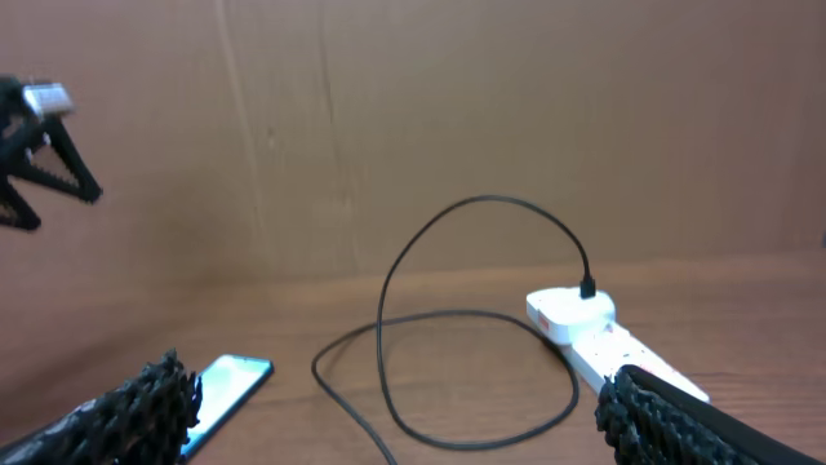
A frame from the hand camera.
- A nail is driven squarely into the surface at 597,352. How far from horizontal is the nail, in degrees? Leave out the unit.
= 85
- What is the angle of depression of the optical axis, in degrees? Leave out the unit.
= 20
